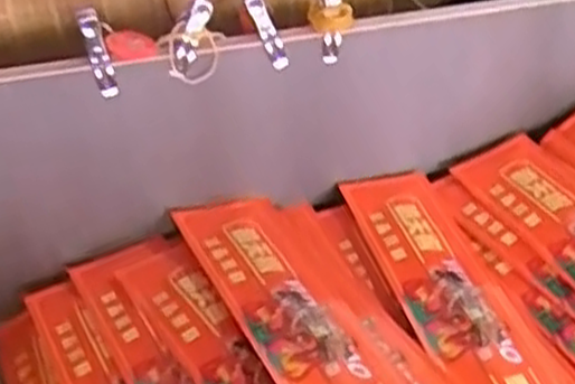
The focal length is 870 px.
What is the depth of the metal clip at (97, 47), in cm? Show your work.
Opposite edges: (85, 7), (112, 97)
Actual size ~ 6.5 cm
Size in the image = sqrt((112 - 85)**2 + (97 - 7)**2) = 94 px
Depth = focal length * actual size / size in the image = 870 * 6.5 / 94 = 60.2 cm
